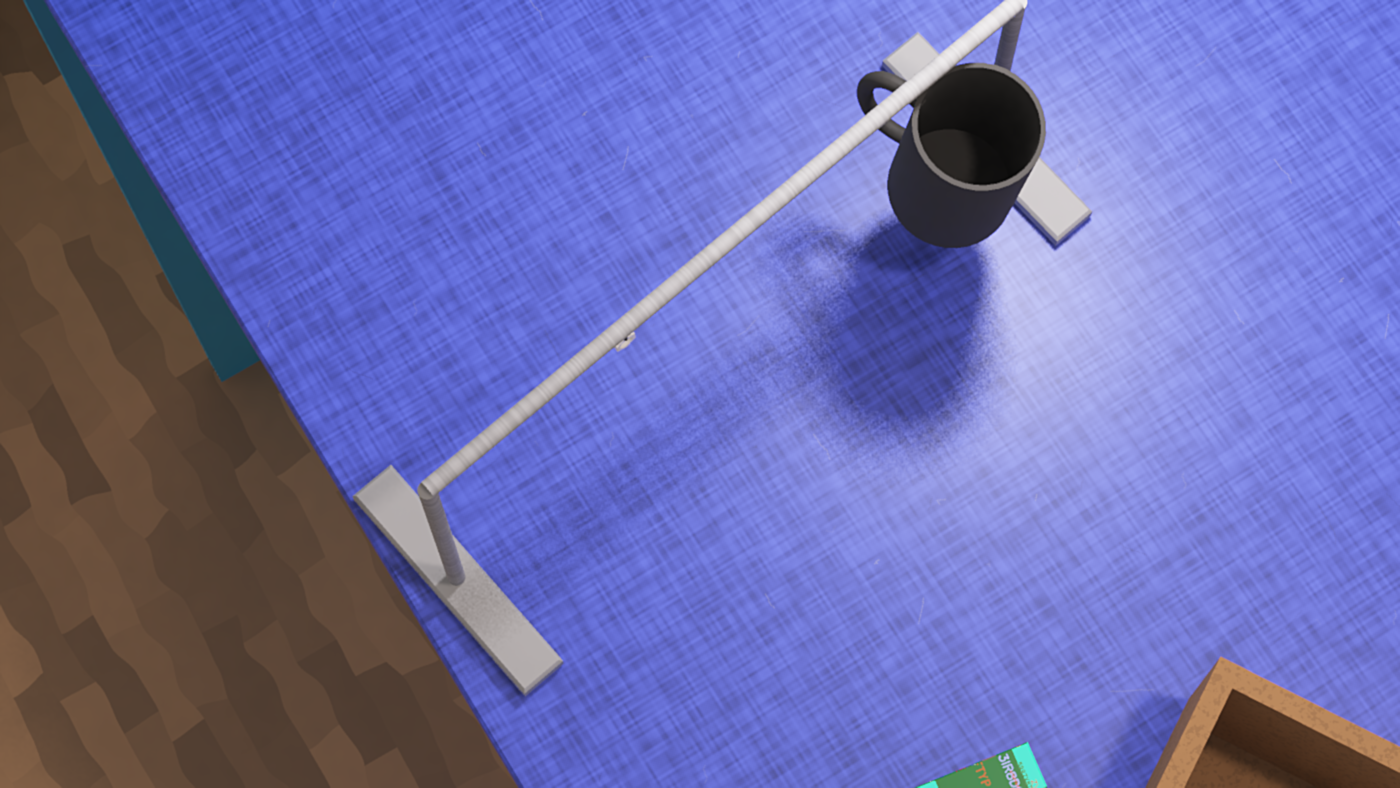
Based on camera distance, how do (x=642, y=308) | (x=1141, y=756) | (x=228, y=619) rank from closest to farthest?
(x=642, y=308), (x=1141, y=756), (x=228, y=619)

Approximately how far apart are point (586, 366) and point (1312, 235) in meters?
0.51

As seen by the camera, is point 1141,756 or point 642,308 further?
point 1141,756

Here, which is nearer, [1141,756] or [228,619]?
[1141,756]

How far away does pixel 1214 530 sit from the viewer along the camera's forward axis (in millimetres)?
1845

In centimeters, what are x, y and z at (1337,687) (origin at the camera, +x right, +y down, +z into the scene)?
(37.7, 17.4, 181.7)

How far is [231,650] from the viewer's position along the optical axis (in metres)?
2.71

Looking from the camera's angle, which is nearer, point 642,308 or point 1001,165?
point 642,308

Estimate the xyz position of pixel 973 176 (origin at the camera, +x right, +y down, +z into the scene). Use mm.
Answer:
(162, -129, 1819)

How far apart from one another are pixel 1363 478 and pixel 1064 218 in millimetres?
240

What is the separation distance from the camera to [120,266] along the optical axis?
2.82 meters

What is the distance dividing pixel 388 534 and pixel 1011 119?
44.3 centimetres

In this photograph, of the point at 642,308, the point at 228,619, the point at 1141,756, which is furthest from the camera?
the point at 228,619

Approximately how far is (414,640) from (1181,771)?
1.16 m

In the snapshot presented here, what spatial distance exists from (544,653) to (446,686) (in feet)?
2.97

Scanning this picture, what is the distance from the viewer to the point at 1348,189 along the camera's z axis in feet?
6.26

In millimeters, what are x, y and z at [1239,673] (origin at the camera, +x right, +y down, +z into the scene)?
(298, 155, 1697)

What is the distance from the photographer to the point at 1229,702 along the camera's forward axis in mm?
1724

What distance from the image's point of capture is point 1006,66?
1792mm

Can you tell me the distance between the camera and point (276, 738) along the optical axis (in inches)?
105.87

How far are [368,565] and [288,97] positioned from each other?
875mm

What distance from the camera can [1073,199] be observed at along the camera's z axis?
74.58 inches

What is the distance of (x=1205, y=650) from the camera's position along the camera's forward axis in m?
1.82
